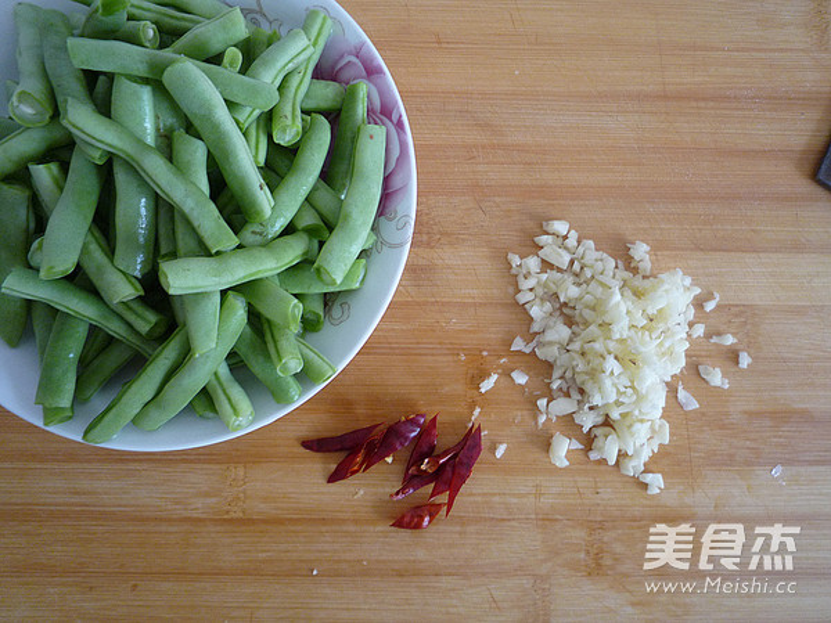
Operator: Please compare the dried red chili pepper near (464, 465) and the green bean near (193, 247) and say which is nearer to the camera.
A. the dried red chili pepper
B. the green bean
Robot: B.
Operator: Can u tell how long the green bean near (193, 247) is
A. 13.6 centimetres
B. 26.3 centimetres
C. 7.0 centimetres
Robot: C.
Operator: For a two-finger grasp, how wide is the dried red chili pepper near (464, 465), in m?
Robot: 0.008 metres
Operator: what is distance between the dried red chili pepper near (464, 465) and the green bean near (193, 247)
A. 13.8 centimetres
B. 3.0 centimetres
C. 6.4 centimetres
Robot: A.
